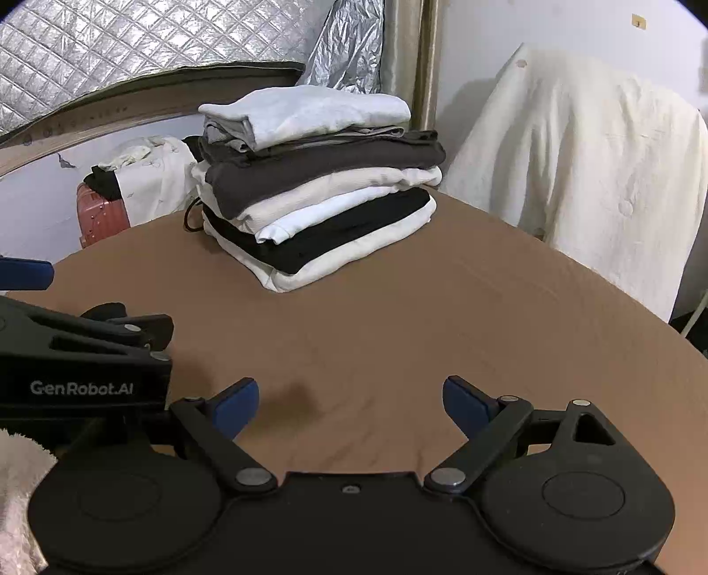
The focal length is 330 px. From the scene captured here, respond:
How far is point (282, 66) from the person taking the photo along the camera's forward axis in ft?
2.444

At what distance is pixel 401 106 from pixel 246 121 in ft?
0.824

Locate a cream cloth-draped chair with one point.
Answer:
(583, 176)

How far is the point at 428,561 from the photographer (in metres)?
0.037

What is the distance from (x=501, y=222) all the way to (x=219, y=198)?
0.651 metres

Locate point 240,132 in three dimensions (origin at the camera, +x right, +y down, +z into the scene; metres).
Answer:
(-0.134, -0.219, 0.354)

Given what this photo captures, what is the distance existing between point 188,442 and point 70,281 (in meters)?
0.571

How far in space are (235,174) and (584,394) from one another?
1.738ft

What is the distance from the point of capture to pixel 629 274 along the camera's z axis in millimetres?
654

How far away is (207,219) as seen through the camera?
21.60 inches

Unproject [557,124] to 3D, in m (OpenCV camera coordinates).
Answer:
(0.574, -0.500, 0.661)

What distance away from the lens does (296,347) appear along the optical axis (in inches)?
15.17

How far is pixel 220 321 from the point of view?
40.5 centimetres

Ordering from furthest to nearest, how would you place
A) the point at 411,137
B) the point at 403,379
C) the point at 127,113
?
the point at 127,113 > the point at 411,137 > the point at 403,379

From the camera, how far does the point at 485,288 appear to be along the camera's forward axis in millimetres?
502

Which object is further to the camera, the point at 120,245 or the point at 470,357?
the point at 120,245

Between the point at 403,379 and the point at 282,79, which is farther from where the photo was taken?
the point at 282,79

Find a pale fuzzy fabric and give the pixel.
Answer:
[17,486]

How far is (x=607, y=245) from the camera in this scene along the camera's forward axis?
2.223 feet
